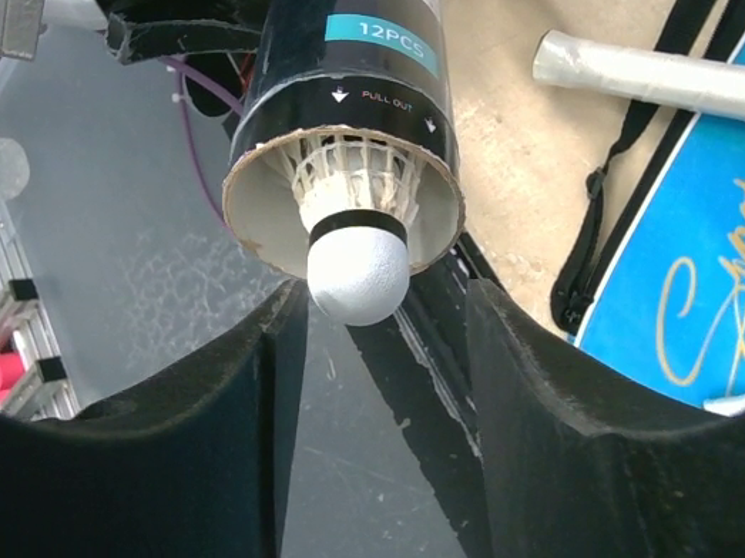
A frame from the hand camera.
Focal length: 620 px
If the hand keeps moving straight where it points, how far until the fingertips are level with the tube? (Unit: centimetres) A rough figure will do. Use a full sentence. In the pointing direction, the distance still to close between the jaws and the tube is 7 cm.
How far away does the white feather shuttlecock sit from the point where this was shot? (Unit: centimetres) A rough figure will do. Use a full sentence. The distance from the camera to the white feather shuttlecock is 15 cm.
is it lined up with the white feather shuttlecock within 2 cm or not Yes
